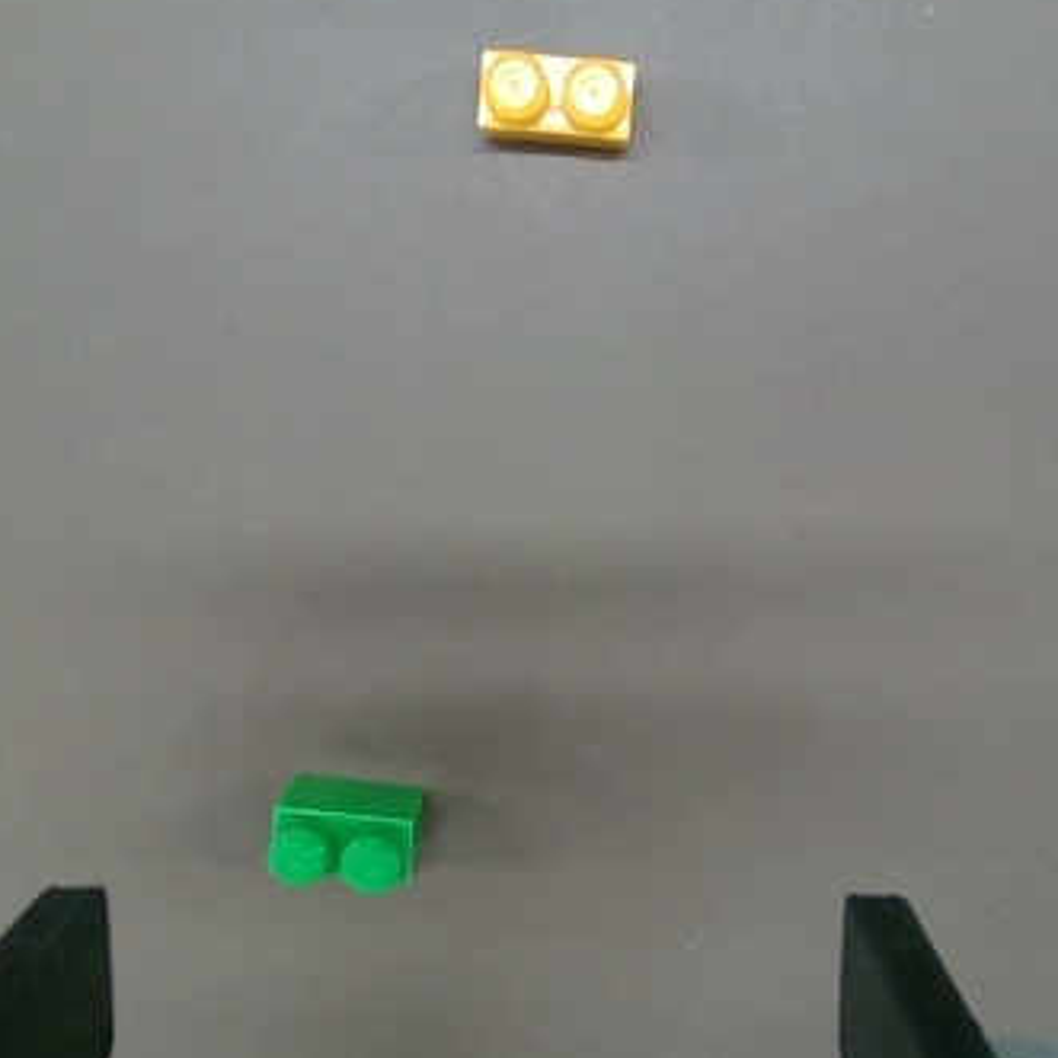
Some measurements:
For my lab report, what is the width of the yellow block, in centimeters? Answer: 3.3
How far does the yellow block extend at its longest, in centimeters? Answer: 5.9
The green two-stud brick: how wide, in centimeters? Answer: 6.5
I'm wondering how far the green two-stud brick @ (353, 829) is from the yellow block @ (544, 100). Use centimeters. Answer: 32.1
